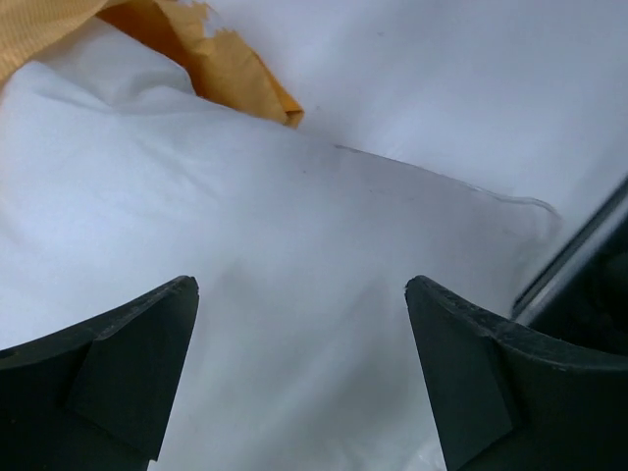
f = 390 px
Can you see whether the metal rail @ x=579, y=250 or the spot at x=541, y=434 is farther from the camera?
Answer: The metal rail @ x=579, y=250.
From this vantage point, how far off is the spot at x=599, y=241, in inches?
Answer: 12.6 in.
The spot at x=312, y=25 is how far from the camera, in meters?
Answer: 0.366 m.
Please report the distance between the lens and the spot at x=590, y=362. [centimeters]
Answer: 6.2 cm.
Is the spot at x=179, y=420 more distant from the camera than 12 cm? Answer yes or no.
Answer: Yes.
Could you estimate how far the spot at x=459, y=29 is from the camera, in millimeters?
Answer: 358 mm.
